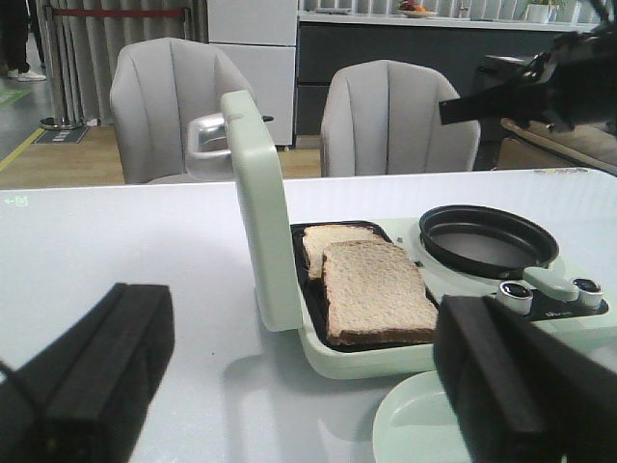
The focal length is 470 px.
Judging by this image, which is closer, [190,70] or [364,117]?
[364,117]

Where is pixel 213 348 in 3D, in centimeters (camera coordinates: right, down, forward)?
(-10.0, 14.4, 49.5)

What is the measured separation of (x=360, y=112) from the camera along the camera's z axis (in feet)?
4.607

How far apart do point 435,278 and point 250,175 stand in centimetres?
29.1

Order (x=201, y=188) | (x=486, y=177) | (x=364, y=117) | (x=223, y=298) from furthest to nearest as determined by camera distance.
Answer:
(x=364, y=117)
(x=486, y=177)
(x=201, y=188)
(x=223, y=298)

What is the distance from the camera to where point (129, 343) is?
0.082m

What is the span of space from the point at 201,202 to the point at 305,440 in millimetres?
508

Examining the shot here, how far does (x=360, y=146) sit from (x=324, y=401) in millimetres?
1062

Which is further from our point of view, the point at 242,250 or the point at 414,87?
the point at 414,87

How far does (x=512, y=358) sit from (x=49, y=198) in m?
0.867

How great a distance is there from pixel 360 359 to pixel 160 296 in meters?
0.346

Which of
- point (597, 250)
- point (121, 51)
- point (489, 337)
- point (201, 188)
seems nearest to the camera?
point (489, 337)

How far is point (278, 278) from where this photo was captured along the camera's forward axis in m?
0.363

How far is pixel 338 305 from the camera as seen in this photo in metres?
0.442

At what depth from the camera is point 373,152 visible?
1.450m

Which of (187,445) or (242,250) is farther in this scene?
(242,250)

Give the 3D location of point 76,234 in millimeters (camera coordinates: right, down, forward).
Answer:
(-342, 36, 701)

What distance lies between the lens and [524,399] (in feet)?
0.246

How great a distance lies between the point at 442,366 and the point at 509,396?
0.081 ft

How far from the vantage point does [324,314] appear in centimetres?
46.6

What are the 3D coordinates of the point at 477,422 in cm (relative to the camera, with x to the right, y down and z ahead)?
(2.9, 3.7, 8.2)

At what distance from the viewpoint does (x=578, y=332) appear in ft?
1.523

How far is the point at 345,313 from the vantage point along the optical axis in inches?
17.04
